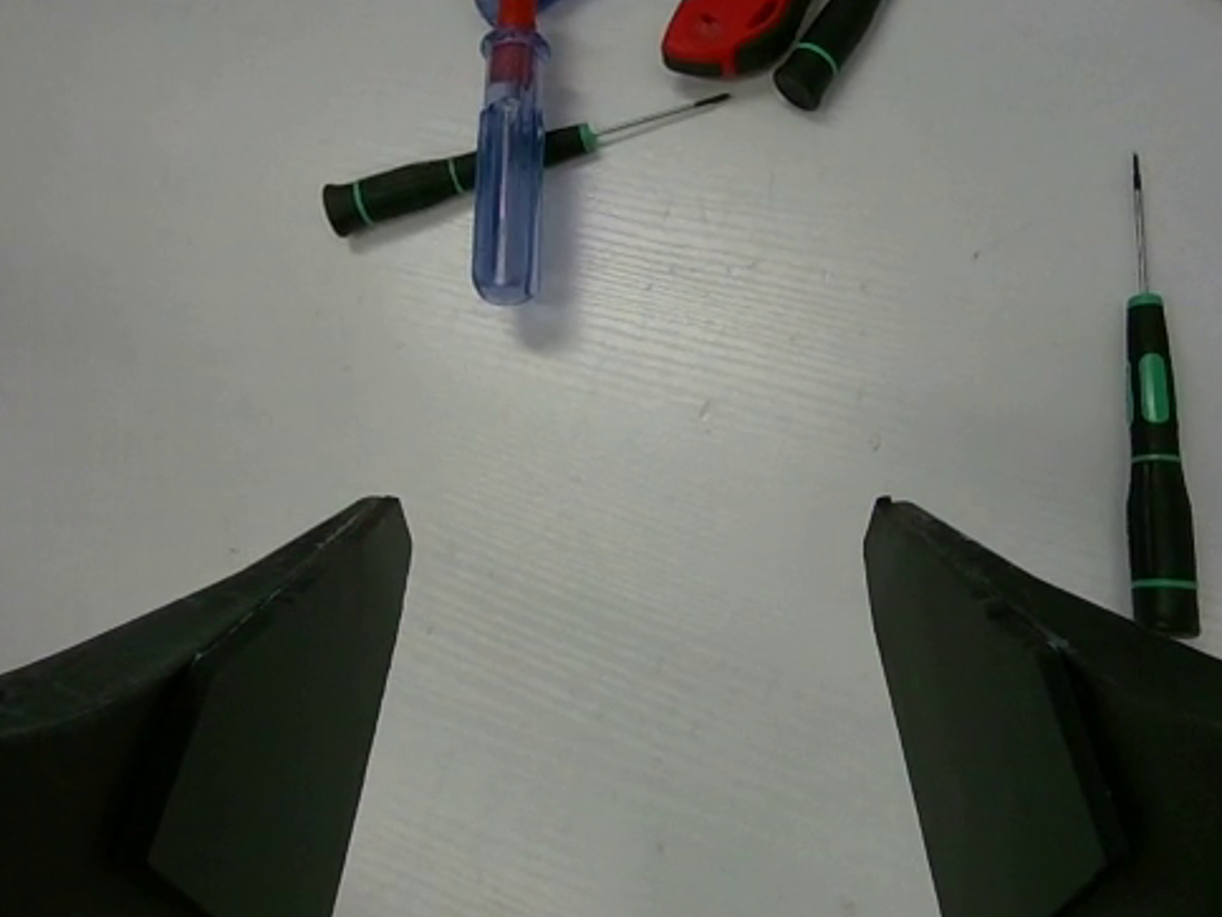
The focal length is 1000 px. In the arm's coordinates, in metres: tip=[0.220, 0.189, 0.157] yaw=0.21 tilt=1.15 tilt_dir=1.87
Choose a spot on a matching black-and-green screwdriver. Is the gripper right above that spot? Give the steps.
Matching black-and-green screwdriver: at (836, 31)
Going straight down, the gripper lands at: (750, 595)
Error right in the image ≈ 0.036 m
Error up in the image ≈ 0.179 m
Image right, in the arm's axes = (cos(yaw), sin(yaw)) = (cos(0.21), sin(0.21)) = (0.978, 0.208)
Image up, in the arm's axes = (-sin(yaw), cos(yaw)) = (-0.208, 0.978)
Move = error right * image right + error up * image up = 0.036 * (0.978, 0.208) + 0.179 * (-0.208, 0.978) = (-0.002, 0.183) m
Target = tip + move = (0.220, 0.189) + (-0.002, 0.183) = (0.218, 0.372) m
Distance to move = sqrt((-0.002)^2 + 0.183^2) = 0.183 m
Lined up (within 0.02 m)? 0.183 >= 0.02, so no
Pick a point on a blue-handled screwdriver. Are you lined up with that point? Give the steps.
Blue-handled screwdriver: at (513, 102)
Going straight down, the gripper lands at: (750, 595)
Error right in the image ≈ -0.069 m
Error up in the image ≈ 0.160 m
Image right, in the arm's axes = (cos(yaw), sin(yaw)) = (cos(0.21), sin(0.21)) = (0.978, 0.208)
Image up, in the arm's axes = (-sin(yaw), cos(yaw)) = (-0.208, 0.978)
Move = error right * image right + error up * image up = -0.069 * (0.978, 0.208) + 0.160 * (-0.208, 0.978) = (-0.101, 0.142) m
Target = tip + move = (0.220, 0.189) + (-0.101, 0.142) = (0.119, 0.331) m
Distance to move = sqrt((-0.101)^2 + 0.142^2) = 0.174 m
Lined up (within 0.02 m)? 0.174 >= 0.02, so no
